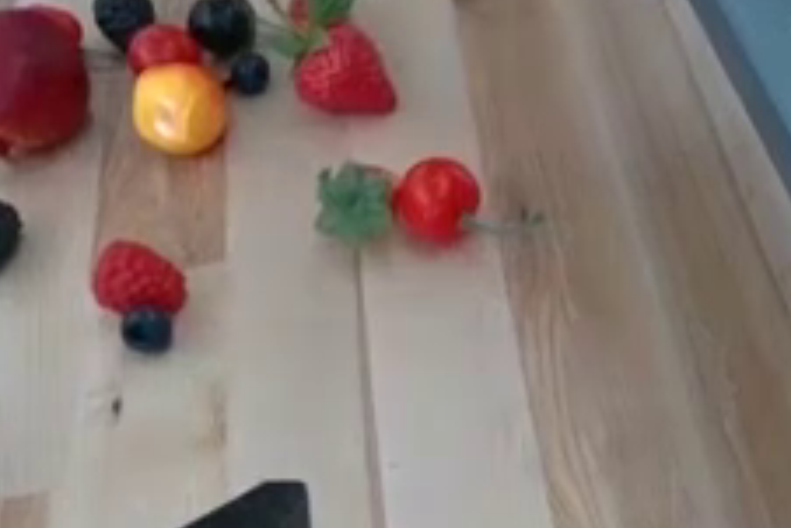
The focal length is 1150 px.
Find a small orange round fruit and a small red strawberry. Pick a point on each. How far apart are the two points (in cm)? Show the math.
Small orange round fruit: pixel (180, 117), depth ≈ 38.1 cm
Small red strawberry: pixel (162, 47), depth ≈ 40.3 cm
Gap in the image plane ≈ 3.2 cm
Depth gap = 40.3 - 38.1 = 2.2 cm
Total distance = √(gap in the image plane² + depth gap²) = √(3.2² + 2.2²) = 3.9 cm
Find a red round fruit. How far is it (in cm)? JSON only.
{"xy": [435, 194], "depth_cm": 34.7}
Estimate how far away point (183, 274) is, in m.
0.363
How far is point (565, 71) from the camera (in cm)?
39.9
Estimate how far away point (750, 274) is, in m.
0.337
